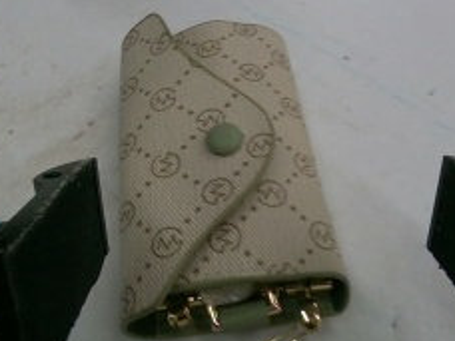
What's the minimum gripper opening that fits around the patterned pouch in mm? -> 56 millimetres
